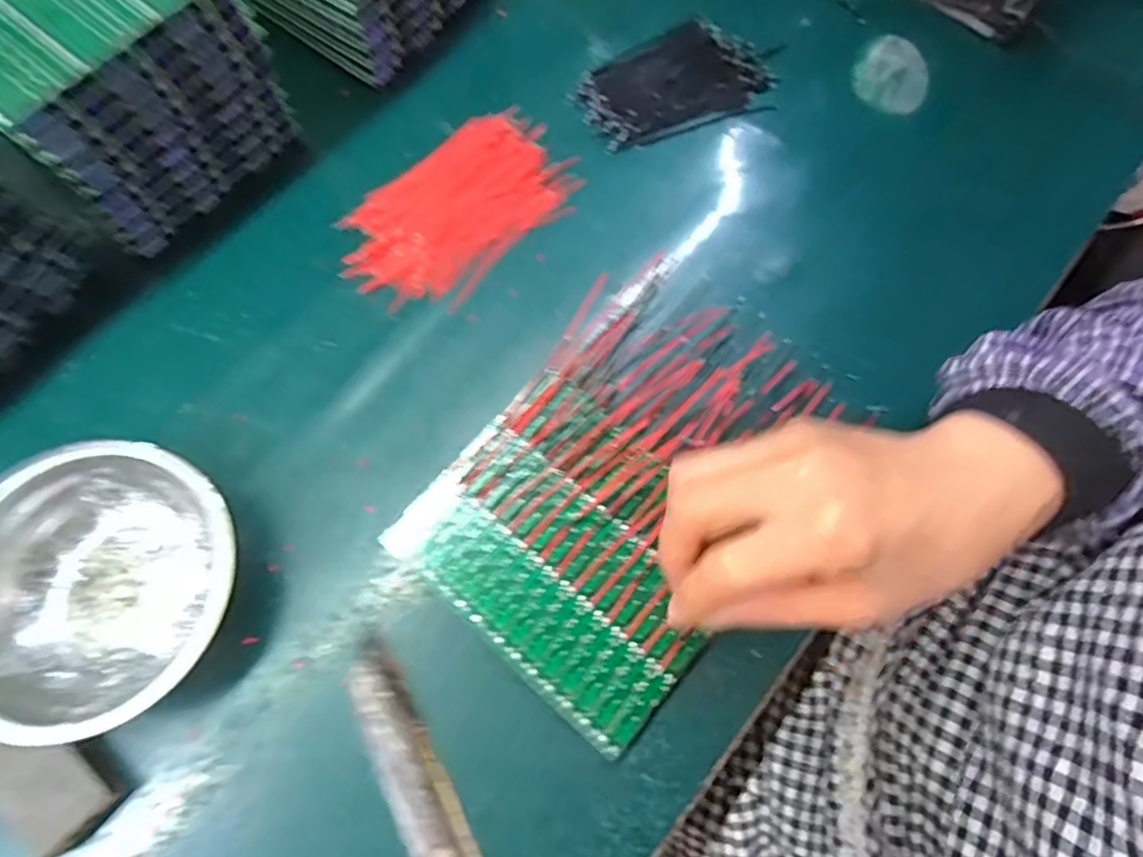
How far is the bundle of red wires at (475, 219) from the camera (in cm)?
39.8
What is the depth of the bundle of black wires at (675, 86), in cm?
43.0
